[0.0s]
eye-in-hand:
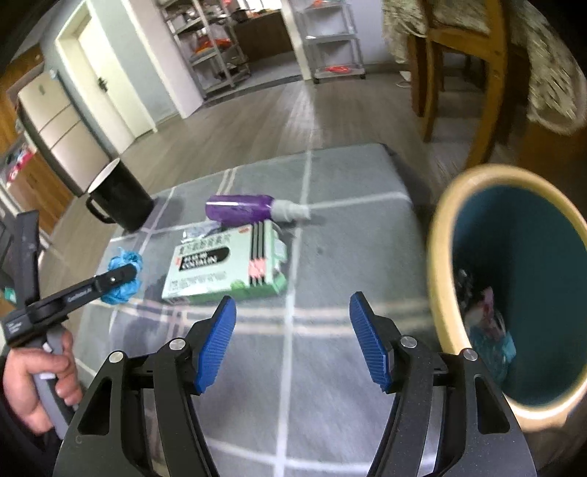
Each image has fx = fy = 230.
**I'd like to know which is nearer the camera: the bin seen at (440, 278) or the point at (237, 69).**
The bin seen at (440, 278), by the look of it.

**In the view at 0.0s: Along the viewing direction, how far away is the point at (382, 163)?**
Close to 253 millimetres.

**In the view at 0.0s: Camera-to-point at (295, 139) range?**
The point at (295, 139) sits about 805 millimetres away.

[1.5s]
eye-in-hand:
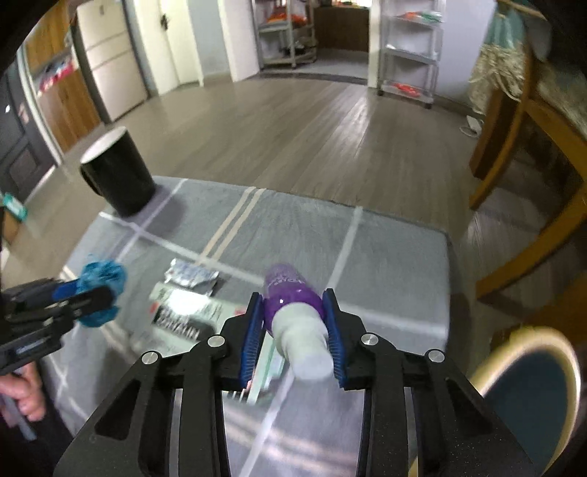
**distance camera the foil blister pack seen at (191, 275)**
The foil blister pack seen at (191, 275) sits about 198 millimetres away.

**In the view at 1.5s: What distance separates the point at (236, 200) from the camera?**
Around 261 millimetres.

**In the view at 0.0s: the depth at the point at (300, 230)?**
I'd say 228 millimetres.

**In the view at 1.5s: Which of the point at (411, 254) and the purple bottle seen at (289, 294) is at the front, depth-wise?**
The nearer one is the purple bottle seen at (289, 294).

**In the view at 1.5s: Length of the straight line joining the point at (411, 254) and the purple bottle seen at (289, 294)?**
Looks like 152 millimetres.

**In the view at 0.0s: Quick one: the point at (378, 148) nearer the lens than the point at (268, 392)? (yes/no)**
No.

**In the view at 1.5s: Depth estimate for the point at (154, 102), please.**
About 1711 millimetres.

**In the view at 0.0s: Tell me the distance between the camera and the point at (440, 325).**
It's about 116 millimetres away.

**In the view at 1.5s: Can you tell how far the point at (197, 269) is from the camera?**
It's 202 millimetres away.

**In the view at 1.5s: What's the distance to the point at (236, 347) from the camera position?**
Approximately 73 millimetres.

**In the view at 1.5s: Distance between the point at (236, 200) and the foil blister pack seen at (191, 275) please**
About 107 millimetres.

